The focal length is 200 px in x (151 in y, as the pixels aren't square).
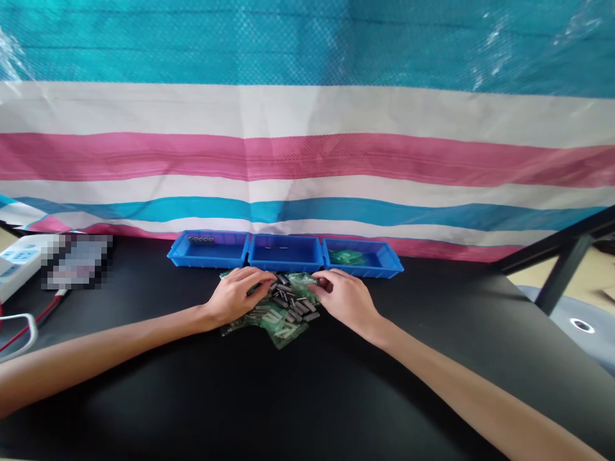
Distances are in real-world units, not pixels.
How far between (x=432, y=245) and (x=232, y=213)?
1.515 ft

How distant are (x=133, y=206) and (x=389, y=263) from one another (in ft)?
1.657

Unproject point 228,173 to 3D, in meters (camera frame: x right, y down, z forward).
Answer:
(-0.108, -0.103, 0.260)

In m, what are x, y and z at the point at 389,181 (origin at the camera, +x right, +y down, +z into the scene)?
(0.123, -0.101, 0.340)

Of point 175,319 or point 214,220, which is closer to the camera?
point 175,319

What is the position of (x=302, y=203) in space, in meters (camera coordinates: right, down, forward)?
(-0.011, -0.065, 0.364)

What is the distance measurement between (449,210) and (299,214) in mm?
267

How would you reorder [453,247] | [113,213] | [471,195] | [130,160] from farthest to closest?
[453,247]
[471,195]
[113,213]
[130,160]

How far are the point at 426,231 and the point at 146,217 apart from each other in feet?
1.847

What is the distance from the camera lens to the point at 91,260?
360 mm

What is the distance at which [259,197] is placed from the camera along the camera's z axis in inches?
12.29

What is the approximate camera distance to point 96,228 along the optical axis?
0.377m

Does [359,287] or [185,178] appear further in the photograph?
[359,287]

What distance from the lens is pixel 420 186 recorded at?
347 millimetres

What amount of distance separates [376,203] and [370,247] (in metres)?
0.153

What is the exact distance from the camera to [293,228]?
1.420 ft

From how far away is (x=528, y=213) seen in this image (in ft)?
1.436

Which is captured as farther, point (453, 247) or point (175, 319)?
point (453, 247)

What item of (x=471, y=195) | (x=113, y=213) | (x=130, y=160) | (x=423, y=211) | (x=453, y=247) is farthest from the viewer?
(x=453, y=247)

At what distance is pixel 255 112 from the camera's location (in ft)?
0.630

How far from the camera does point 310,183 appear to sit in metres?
0.314

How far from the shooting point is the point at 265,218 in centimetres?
37.4

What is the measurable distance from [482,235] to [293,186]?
43.0 centimetres
